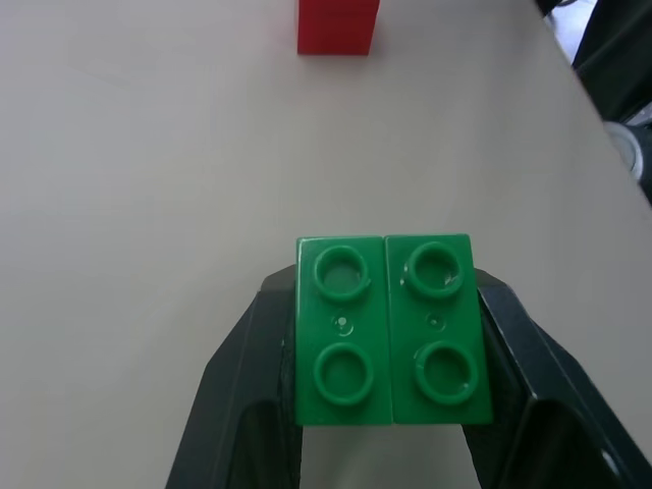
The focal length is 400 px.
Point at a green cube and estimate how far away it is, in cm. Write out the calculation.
Location: (342, 387)
Endpoints: (343, 237), (343, 424)
Size in pixels = 424 - 237 = 187 px
True size ≈ 3.4 cm
Depth = focal length · true size / size in pixels = 400 · 3.4 / 187 = 7.3 cm
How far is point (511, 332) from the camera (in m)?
0.067
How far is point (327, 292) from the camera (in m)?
0.073
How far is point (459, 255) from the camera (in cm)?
7.6
